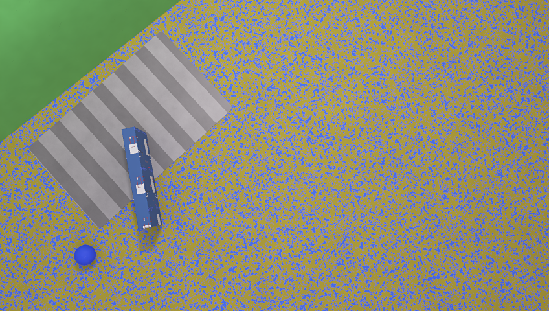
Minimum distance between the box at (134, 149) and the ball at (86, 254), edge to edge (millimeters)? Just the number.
113
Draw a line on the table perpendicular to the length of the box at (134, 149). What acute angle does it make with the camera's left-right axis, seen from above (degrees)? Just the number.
11
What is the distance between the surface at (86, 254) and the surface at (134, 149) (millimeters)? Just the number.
226
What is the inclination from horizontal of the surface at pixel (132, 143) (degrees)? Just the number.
0
